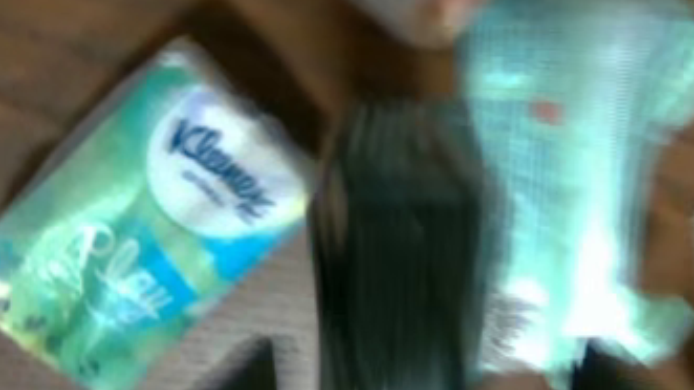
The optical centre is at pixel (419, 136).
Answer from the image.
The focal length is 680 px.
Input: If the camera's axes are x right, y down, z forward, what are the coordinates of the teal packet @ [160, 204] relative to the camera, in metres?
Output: (-0.056, 0.015, 0.147)
